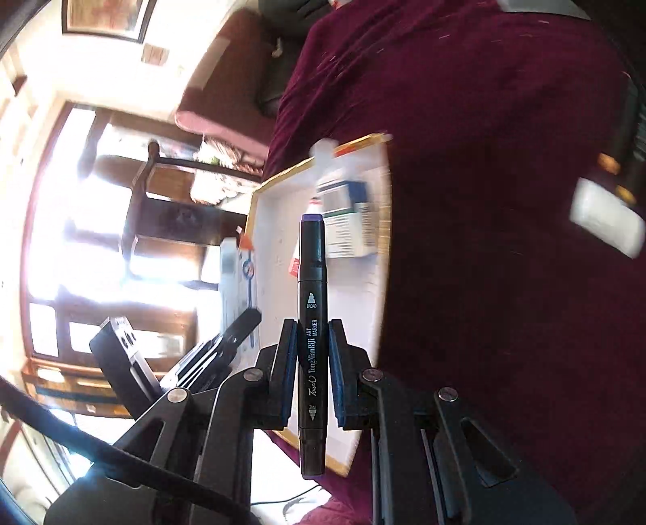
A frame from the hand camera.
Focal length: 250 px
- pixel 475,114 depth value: 16.2 cm
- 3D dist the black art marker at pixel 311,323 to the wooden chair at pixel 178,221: 66.4 cm
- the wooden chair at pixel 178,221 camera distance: 63.0 cm
